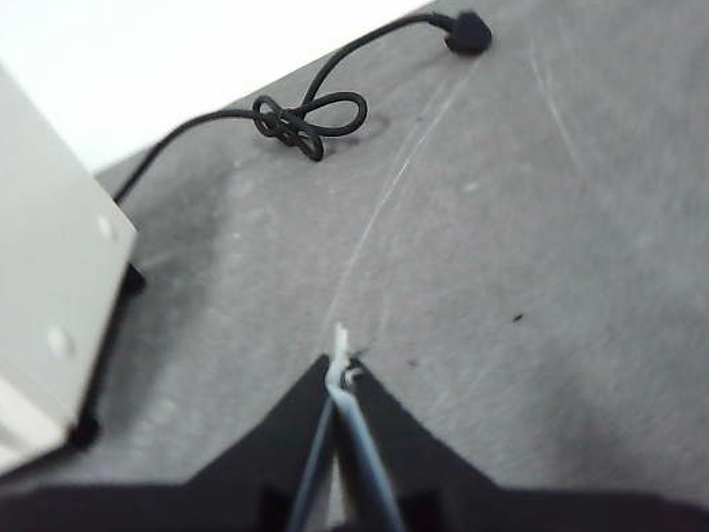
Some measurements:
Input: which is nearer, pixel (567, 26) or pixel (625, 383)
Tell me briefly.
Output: Pixel (625, 383).
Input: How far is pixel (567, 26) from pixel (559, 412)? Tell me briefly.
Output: Around 14.0 inches, point to point.
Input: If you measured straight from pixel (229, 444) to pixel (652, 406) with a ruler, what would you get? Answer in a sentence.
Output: It's about 7.4 inches.
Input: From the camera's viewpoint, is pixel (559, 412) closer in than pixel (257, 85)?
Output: Yes.
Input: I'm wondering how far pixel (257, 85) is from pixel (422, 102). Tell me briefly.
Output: Looks like 11.5 inches.
